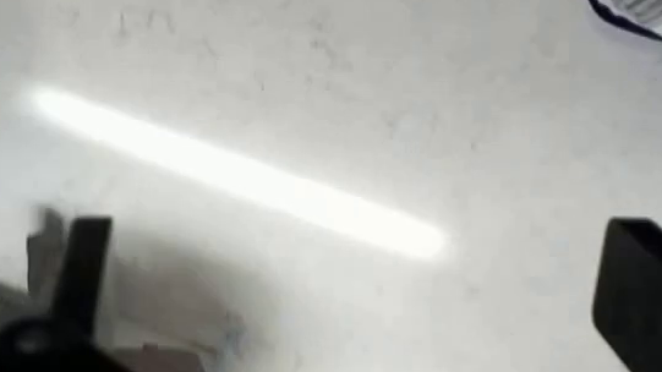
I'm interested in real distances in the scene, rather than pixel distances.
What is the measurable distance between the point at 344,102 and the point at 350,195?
6.8cm

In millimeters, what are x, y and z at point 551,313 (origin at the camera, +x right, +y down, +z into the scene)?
(145, 86, 645)

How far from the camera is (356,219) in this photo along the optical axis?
61.6 centimetres

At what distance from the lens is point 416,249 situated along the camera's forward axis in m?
0.625

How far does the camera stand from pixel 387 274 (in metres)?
0.636

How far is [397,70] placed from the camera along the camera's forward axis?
562 millimetres

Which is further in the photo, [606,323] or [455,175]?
[455,175]

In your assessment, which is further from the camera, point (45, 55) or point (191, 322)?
point (191, 322)

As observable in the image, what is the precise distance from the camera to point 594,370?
0.666 m

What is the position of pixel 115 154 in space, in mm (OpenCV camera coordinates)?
(-146, -21, 597)

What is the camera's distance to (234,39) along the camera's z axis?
0.554m

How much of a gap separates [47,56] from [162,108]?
0.270 feet

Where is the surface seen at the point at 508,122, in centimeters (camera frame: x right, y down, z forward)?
(10.6, -3.9, 57.7)

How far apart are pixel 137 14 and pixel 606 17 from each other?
0.267 metres

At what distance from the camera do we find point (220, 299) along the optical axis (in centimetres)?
65.3

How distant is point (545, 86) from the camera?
1.851ft

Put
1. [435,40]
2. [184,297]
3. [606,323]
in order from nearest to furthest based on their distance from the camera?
[606,323] → [435,40] → [184,297]

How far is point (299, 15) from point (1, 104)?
21.0 centimetres

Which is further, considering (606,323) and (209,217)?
(209,217)

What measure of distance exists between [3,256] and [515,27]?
39.0 centimetres

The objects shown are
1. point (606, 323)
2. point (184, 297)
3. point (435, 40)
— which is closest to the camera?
point (606, 323)

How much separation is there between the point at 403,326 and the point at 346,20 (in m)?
0.231

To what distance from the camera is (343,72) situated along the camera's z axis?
564mm
